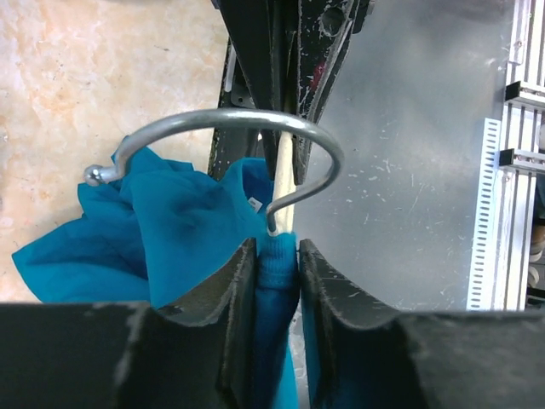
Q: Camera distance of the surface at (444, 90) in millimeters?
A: 589 mm
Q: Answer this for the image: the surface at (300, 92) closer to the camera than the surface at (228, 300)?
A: Nope
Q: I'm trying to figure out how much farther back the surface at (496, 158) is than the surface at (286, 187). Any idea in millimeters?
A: 470 mm
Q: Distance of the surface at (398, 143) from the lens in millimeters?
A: 564 mm
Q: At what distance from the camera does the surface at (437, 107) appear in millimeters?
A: 584 mm
